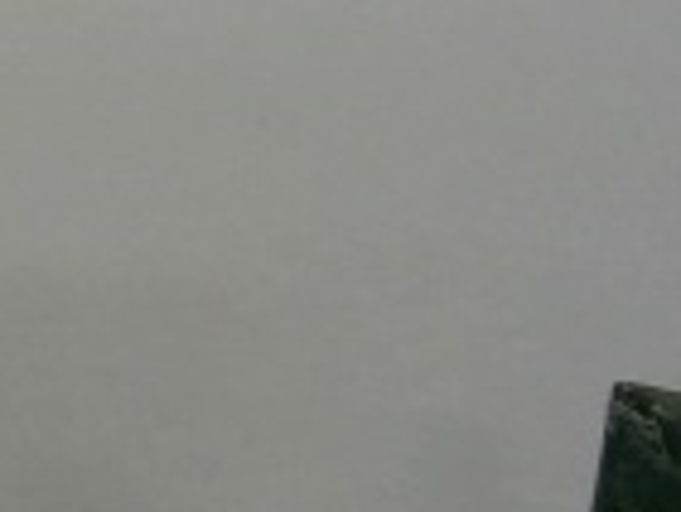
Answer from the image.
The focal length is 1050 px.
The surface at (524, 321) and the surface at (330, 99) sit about 0.058 m from each other.
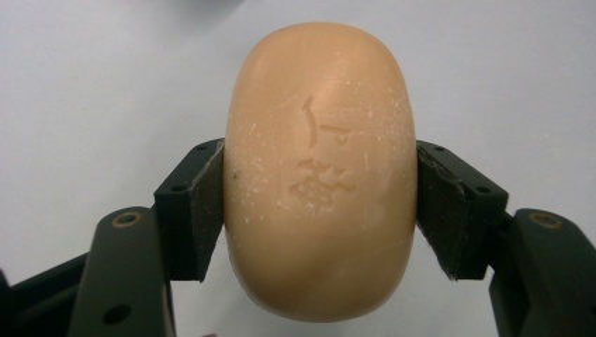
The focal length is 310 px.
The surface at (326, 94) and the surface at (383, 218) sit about 0.036 m from each other.
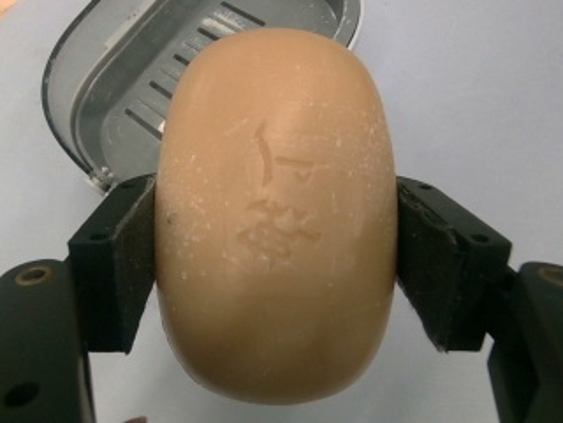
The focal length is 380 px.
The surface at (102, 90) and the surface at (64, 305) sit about 0.116 m from each other.
